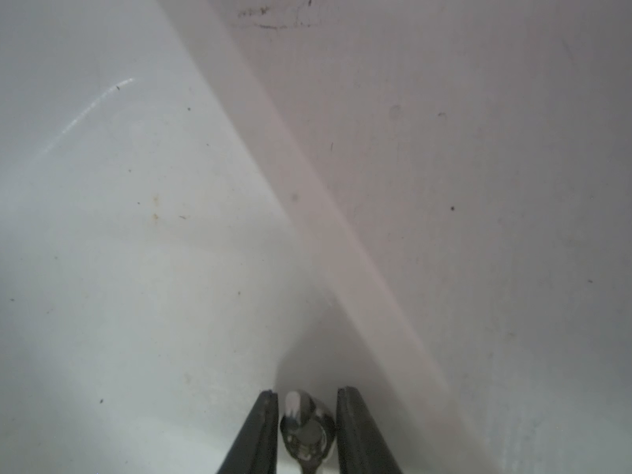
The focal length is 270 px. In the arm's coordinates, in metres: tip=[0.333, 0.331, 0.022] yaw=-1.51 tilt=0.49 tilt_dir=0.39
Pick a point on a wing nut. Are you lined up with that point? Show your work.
Wing nut: at (305, 429)
Where the gripper would land: (291, 396)
Error right in the picture: about 0.006 m
Error up in the picture: about -0.004 m
Picture right, in the arm's axes = (cos(yaw), sin(yaw)) = (cos(-1.51), sin(-1.51)) = (0.061, -0.998)
Picture up, in the arm's axes = (-sin(yaw), cos(yaw)) = (0.998, 0.061)
Move = error right * picture right + error up * picture up = 0.006 * (0.061, -0.998) + (-0.004) * (0.998, 0.061) = (-0.004, -0.006) m
New position = tip + move = (0.333, 0.331) + (-0.004, -0.006) = (0.329, 0.325) m
Length of the move = sqrt((-0.004)^2 + (-0.006)^2) = 0.007 m
Lined up (within 0.02 m)? 0.007 < 0.02, so yes
